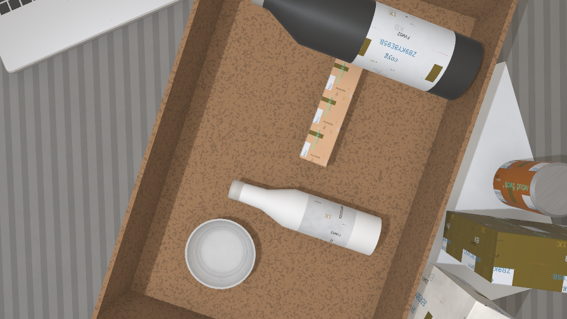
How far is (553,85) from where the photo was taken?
0.66m

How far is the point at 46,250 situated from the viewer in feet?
2.24

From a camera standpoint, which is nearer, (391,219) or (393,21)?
(393,21)

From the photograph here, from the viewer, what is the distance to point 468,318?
49.9cm

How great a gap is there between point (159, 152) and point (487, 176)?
0.51 m

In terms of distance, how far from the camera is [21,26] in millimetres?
660

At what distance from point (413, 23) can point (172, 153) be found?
0.40m

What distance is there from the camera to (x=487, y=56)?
558 millimetres

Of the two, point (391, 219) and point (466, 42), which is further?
point (391, 219)

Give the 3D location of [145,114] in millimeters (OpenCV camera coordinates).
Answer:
(-222, -72, 672)

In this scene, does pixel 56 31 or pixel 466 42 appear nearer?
pixel 466 42

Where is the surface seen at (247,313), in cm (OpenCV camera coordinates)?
(-5.9, 25.0, 67.4)

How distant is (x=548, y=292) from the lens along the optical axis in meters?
0.67

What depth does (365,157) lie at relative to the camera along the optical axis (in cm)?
66.4

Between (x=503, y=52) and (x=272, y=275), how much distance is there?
511 mm

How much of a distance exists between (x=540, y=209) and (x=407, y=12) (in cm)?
34.8

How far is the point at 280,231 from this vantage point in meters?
0.67
